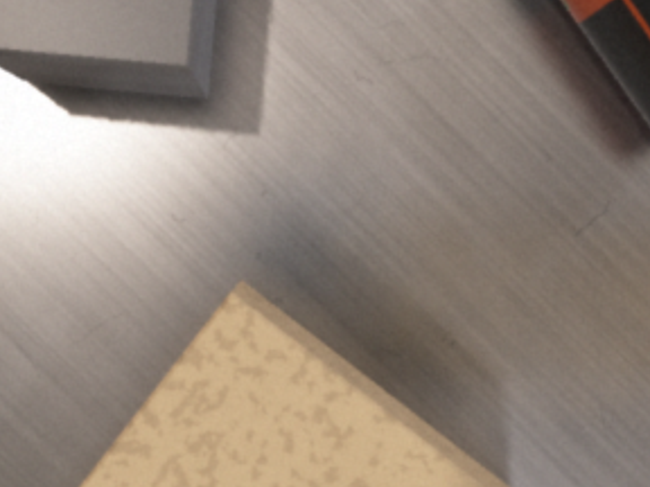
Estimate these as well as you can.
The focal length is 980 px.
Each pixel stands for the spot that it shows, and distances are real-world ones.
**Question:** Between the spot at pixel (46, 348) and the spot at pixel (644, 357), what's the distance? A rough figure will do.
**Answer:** about 14 cm

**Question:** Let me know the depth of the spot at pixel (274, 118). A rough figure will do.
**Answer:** about 24 cm

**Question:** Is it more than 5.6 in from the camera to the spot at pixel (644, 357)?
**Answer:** yes

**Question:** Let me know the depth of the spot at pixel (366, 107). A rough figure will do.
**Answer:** about 24 cm

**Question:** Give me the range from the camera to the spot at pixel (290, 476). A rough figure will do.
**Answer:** about 19 cm

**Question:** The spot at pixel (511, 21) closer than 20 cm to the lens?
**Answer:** no

